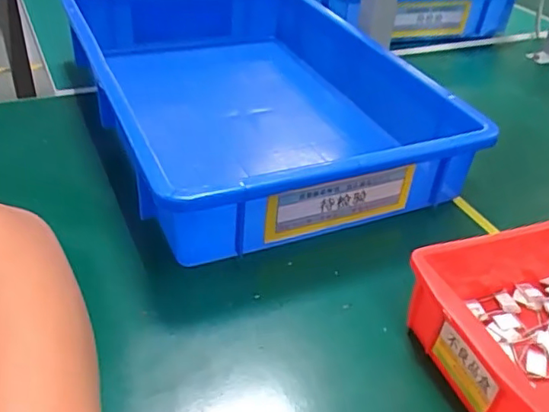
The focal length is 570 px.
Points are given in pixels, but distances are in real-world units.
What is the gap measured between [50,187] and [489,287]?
0.364 metres

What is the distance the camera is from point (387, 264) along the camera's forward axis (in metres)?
0.436

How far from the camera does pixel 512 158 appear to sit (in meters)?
0.692

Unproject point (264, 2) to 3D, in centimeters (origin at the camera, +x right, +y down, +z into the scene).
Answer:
(-1.2, -24.0, 67.0)

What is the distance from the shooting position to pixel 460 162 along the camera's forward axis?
46.5cm

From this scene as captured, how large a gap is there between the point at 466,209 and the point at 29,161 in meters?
0.395

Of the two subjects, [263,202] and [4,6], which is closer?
[263,202]

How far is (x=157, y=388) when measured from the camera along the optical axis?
0.338 metres

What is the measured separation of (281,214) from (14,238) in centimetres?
17.6

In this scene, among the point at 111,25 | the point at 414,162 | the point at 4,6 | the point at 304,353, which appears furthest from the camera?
the point at 4,6

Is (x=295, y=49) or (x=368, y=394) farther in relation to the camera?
(x=295, y=49)

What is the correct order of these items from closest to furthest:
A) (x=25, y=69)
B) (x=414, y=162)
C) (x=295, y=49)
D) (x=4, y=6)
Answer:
1. (x=414, y=162)
2. (x=295, y=49)
3. (x=4, y=6)
4. (x=25, y=69)

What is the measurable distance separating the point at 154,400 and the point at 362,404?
0.397 feet

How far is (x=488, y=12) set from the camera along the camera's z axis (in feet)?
2.689

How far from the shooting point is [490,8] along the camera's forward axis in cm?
81.5

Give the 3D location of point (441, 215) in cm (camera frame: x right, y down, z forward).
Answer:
(14.6, 0.9, 49.4)

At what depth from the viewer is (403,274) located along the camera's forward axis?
42.8 cm

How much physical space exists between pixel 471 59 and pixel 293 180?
521 mm

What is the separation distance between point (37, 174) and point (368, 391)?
34.2 cm

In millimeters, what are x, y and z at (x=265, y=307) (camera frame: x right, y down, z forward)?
(-6, 70, 394)

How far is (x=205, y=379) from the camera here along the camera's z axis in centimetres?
34.6

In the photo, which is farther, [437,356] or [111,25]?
[111,25]

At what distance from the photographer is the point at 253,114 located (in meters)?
0.579
